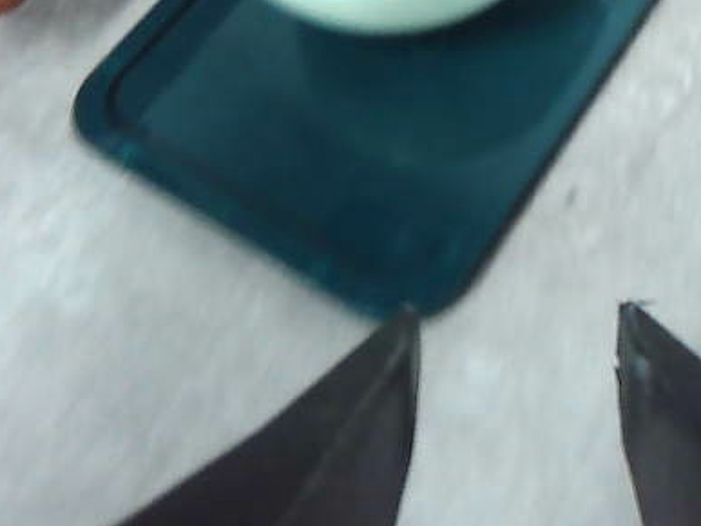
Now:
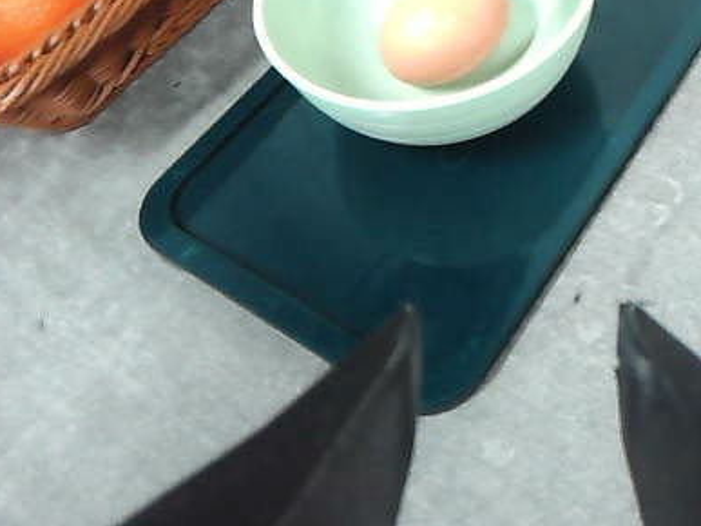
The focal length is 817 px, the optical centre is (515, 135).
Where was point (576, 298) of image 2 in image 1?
[570, 200]
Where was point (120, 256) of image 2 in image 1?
[55, 159]
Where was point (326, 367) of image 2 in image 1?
[288, 280]
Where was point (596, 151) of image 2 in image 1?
[593, 30]
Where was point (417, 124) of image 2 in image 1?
[377, 1]
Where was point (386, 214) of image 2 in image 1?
[352, 108]
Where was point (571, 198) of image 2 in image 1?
[563, 86]
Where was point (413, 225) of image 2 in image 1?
[383, 120]
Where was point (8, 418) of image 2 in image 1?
out of view
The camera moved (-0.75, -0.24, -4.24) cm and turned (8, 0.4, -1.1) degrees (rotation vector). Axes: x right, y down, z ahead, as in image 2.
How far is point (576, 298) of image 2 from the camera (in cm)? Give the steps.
Match in image 1: (570, 200)
Lens distortion: small
Without the rotation = (570, 200) rotated by (-8, -0.4, 1.1) degrees = (563, 318)
Shift in y = 318 - 298 = 20 px
Pixels from centre = 318 - 135 = 183 px
Depth = (focal length * move down - pixels from centre * move ahead) / shift = (817 * (-0.24) - 183 * (-4.24)) / 20 = (-196.08 - (-775.92)) / 20 = 579.84 / 20 = 29.0 cm
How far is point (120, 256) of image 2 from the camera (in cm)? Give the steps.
Match in image 1: (55, 159)
Lens distortion: small
Without the rotation = (55, 159) rotated by (-8, -0.4, 1.1) degrees = (40, 266)
Shift in x = 40 - 120 = -80 px
Pixels from centre = 40 - 515 = -475 px
Depth = (focal length * move right - pixels from centre * move ahead) / shift = (817 * (-0.75) - (-475) * (-4.24)) / (-80) = (-612.75 - 2014) / (-80) = -2626.75 / (-80) = 32.8 cm
